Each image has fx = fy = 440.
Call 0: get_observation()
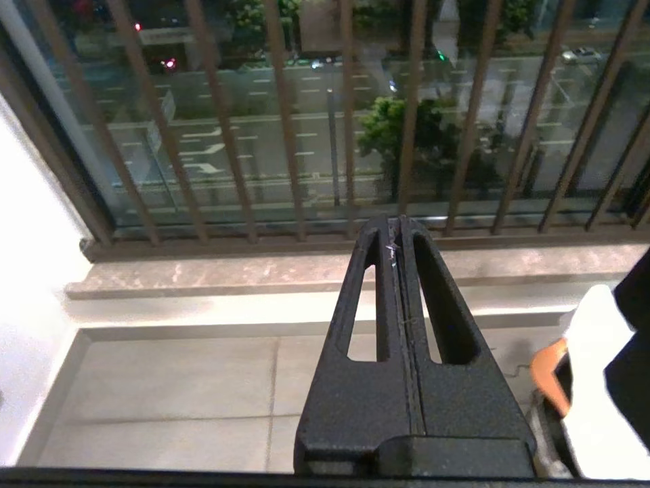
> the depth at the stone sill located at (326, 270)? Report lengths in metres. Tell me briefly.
The stone sill located at (326, 270) sits about 1.164 meters away.
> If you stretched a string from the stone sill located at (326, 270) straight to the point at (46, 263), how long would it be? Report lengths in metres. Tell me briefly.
Best guess: 0.692 meters.
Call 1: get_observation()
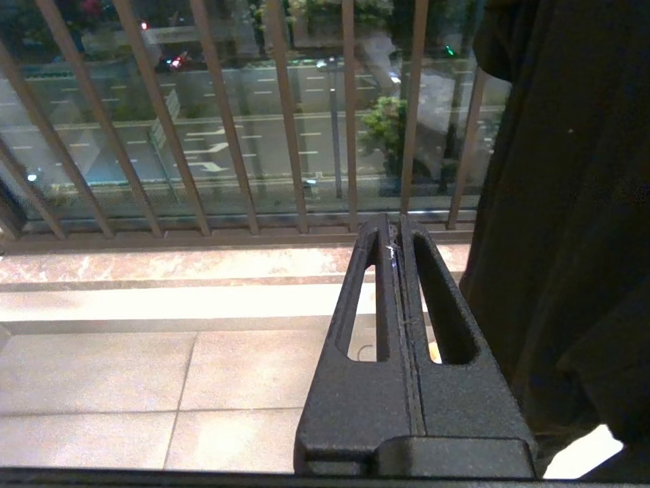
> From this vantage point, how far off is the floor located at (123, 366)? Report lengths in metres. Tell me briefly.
Maybe 1.309 meters.
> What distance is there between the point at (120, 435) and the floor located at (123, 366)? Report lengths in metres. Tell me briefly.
Roughly 0.197 meters.
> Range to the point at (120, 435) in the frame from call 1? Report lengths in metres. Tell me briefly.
1.190 meters, roughly.
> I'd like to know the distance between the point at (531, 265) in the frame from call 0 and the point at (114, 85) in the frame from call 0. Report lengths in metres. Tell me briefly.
About 1.083 meters apart.
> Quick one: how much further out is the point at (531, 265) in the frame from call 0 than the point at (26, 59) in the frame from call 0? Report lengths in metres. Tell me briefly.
Roughly 0.250 meters.
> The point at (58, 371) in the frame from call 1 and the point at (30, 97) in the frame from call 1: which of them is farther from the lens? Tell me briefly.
The point at (58, 371) in the frame from call 1 is further away.
